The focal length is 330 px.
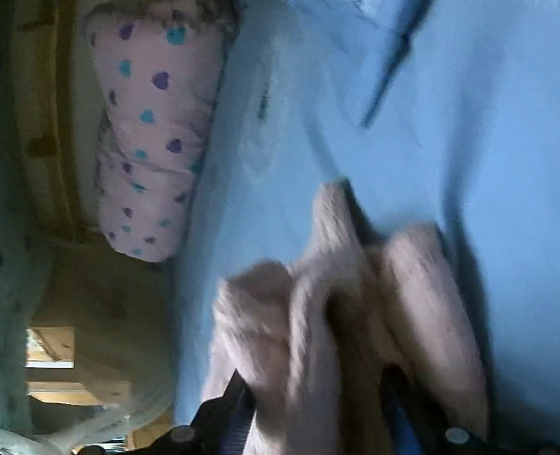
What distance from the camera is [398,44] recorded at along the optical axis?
0.420 ft

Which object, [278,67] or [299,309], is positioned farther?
[278,67]

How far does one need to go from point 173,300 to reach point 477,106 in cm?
156.3

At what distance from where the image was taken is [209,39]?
2.050 feet

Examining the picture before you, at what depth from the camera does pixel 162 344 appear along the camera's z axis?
147.7cm

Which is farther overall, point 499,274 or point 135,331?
point 135,331

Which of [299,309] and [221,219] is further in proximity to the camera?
[221,219]

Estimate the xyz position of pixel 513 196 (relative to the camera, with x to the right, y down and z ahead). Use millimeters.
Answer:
(70, -13, 80)

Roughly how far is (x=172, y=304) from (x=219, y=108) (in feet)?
3.689

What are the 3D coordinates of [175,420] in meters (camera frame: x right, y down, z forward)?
(-0.515, 0.863, 1.259)

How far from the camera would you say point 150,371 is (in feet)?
4.459

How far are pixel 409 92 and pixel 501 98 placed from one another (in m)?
0.050

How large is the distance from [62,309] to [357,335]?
1.774 m

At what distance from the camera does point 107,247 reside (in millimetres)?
1722

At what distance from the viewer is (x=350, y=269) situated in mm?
123

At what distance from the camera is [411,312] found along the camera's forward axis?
10.0cm

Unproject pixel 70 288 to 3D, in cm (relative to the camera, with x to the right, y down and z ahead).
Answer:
(-115.3, 26.8, 148.3)

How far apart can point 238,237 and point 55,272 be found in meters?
1.648

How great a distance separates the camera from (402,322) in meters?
0.103

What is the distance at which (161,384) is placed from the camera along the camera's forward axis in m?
1.337

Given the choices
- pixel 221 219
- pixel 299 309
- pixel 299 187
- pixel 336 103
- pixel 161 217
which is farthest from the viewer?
pixel 161 217

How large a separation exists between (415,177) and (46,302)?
6.051 feet

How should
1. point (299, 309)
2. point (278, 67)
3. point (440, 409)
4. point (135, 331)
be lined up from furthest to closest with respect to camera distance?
point (135, 331)
point (278, 67)
point (299, 309)
point (440, 409)
